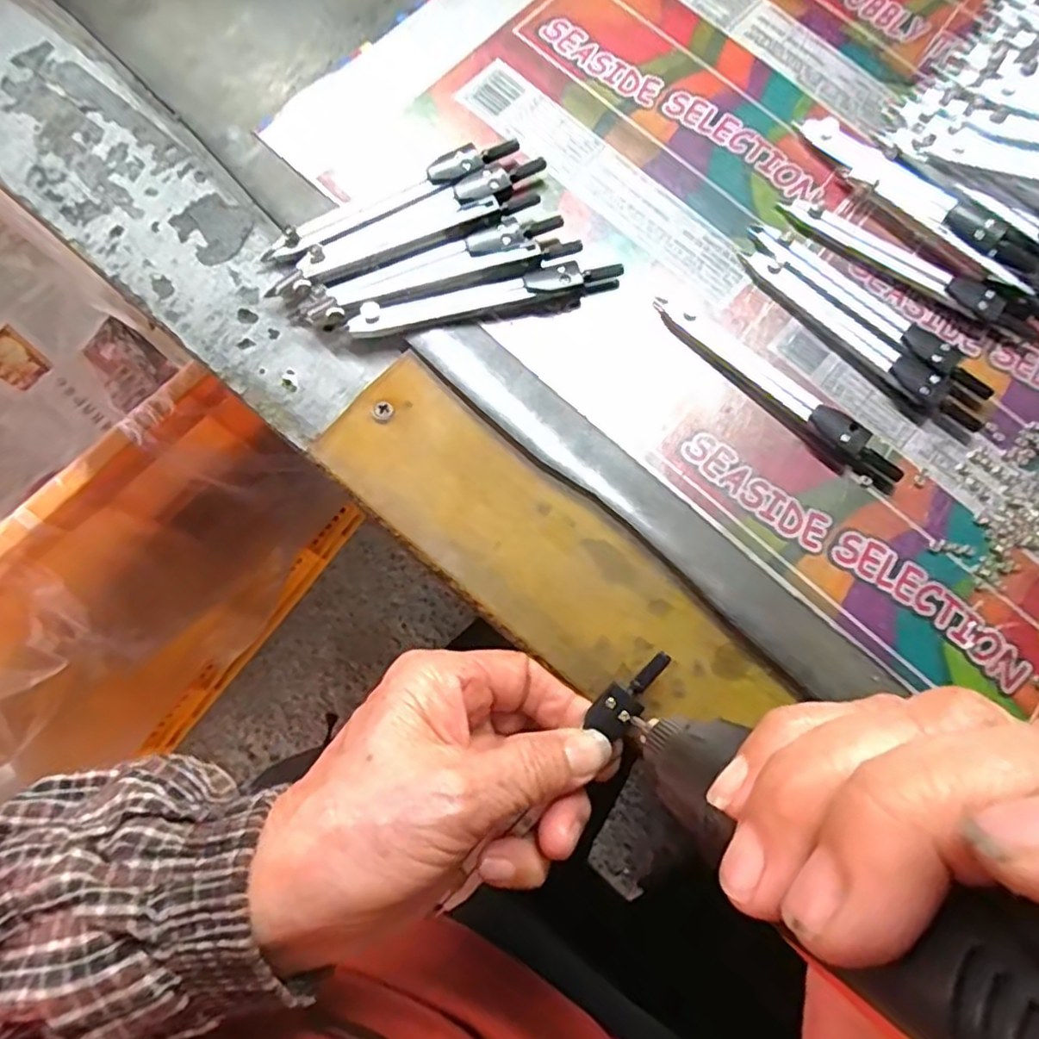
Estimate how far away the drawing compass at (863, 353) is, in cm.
26.5
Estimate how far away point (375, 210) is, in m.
0.269
